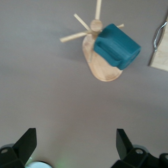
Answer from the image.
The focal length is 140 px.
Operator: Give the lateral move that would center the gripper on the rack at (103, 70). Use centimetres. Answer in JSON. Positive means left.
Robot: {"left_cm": -8.7}
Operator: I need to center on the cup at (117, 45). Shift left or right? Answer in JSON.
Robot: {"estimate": "right"}
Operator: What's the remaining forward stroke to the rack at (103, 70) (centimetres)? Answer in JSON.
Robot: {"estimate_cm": 42.2}
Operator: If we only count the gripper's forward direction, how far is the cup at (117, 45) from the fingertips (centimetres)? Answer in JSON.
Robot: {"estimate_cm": 17.1}
